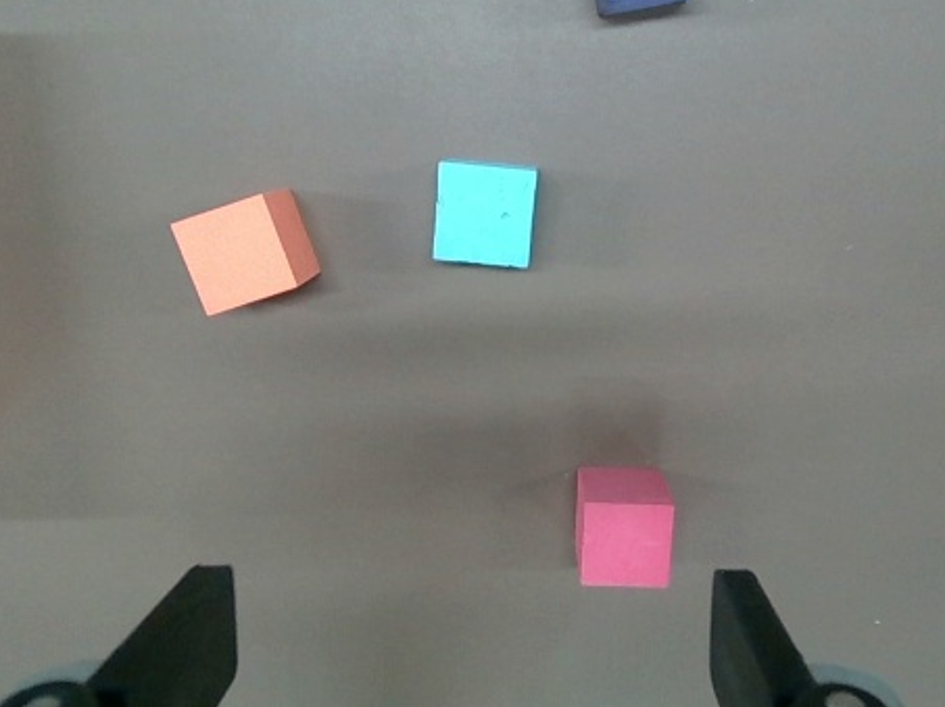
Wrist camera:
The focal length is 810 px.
width of the pink block located at [626, 503] in scene ... 6.2 centimeters
